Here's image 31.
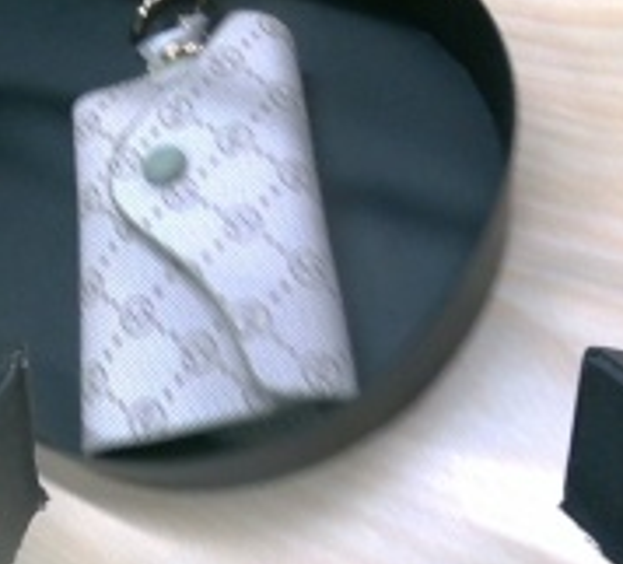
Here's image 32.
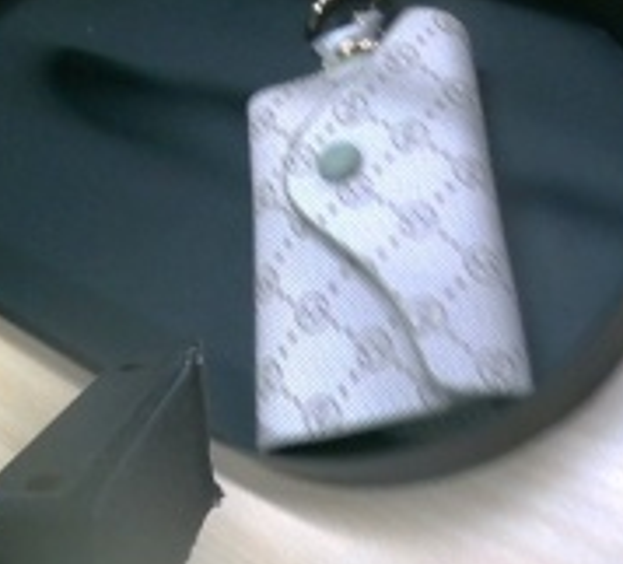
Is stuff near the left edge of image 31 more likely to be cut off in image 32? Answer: No
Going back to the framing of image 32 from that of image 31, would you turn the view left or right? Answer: Left
